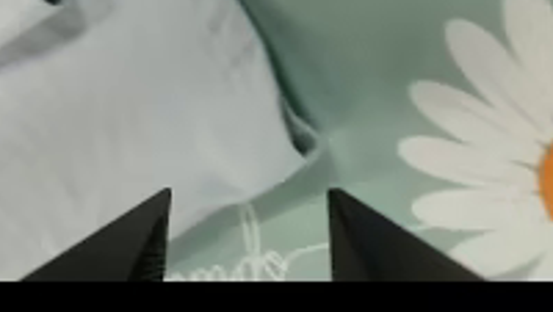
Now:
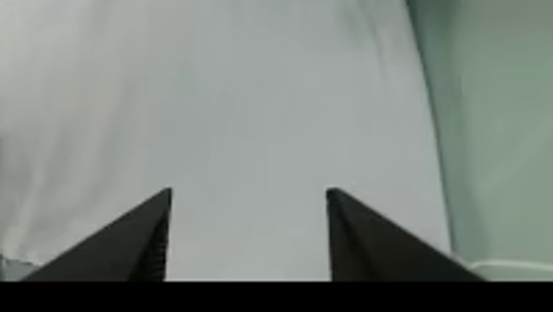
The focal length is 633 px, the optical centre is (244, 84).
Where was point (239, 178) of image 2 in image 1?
hidden
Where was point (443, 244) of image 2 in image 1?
[276, 242]
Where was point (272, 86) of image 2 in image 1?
[123, 139]
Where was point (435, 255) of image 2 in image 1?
on the gripper
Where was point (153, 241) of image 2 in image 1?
on the gripper
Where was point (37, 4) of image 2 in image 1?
out of view
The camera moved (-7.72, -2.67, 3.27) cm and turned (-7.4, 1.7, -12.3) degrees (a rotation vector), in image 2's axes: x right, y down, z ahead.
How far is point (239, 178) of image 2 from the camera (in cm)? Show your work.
Match in image 1: hidden, so can't triangulate
Estimated depth: about 29.2 cm
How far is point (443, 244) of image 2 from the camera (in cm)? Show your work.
Match in image 1: (276, 242)
Lens distortion: small
Without the rotation = (276, 242) rotated by (7.4, -1.7, 12.3) degrees = (232, 159)
Parallax in x = 232 - 443 = -211 px
Pixels from centre = 232 - 244 = -12 px
Depth = (focal length * move right - pixels from centre * move ahead) / parallax = (633 * (-7.72) - (-12) * 3.27) / (-211) = (-4886.76 - (-39.24)) / (-211) = -4847.52 / (-211) = 23.0 cm
